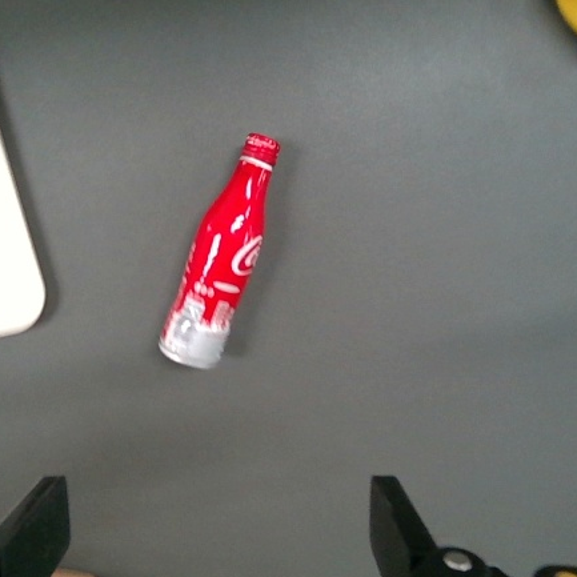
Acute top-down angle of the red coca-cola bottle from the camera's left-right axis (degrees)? 69
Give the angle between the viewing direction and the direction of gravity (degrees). 10
